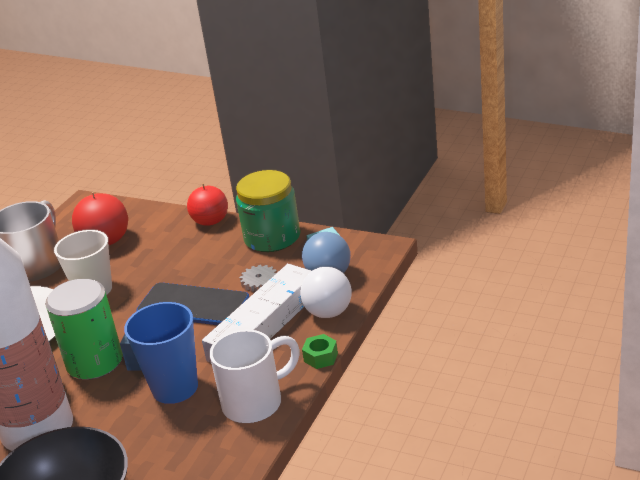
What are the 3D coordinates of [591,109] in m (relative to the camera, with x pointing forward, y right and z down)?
(3.305, 0.861, -0.414)

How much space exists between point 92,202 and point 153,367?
406 mm

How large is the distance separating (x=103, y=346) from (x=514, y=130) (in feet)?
7.65

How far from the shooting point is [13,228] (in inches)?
61.49

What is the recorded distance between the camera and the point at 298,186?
8.719 feet

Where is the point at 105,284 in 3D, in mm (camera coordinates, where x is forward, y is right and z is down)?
(1463, -301, 62)

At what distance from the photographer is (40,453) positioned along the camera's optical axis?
1.17 meters

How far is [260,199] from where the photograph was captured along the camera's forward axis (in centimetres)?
146.4

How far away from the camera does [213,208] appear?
61.54 inches

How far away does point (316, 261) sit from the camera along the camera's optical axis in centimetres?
140.1

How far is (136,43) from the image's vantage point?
4.13m

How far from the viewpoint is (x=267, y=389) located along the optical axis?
1.21 meters

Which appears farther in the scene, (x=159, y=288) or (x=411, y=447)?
(x=411, y=447)

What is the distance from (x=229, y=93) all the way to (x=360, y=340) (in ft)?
4.45

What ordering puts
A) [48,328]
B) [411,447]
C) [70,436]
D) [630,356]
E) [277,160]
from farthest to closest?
[277,160] > [411,447] > [630,356] > [48,328] > [70,436]

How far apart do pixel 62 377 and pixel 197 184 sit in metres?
2.04

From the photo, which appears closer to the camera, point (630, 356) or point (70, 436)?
point (70, 436)
